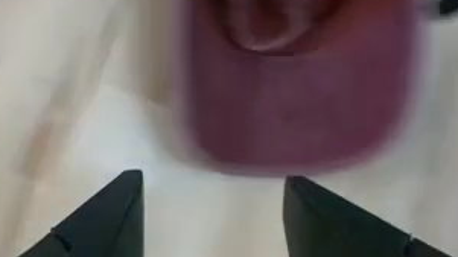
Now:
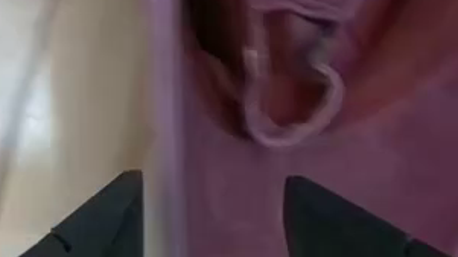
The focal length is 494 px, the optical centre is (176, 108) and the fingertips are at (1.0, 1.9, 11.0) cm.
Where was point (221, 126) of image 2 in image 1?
[221, 44]
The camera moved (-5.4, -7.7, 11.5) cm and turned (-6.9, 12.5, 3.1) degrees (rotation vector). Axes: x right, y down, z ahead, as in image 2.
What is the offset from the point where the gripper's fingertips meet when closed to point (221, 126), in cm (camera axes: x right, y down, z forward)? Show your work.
Match in image 1: (221, 44)
Lens distortion: small
Corrected for the turn = (221, 44) rotated by (6.9, -12.5, -3.1) degrees = (107, -18)
Shift in y = -18 - 126 = -144 px
Pixels from centre = -18 - 108 = -126 px
Depth = (focal length * move down - pixels from centre * move ahead) / shift = (494 * (-7.7) - (-126) * 11.5) / (-144) = (-3803.8 - (-1449)) / (-144) = -2354.8 / (-144) = 16.4 cm
Right of the camera = (x - centre x) * depth / focal length = (221 - 176) * 16.4 / 494 = 1.5 cm
Down from the camera = (y - centre y) * depth / focal length = (126 - 108) * 16.4 / 494 = 0.6 cm
Offset = (right, down, depth) - fingertips = (1.5, 0.6, 16.4) - (1.0, 1.9, 11.0) = (0.5, -1.3, 5.4) cm
Would closing now pinch that exact spot? no
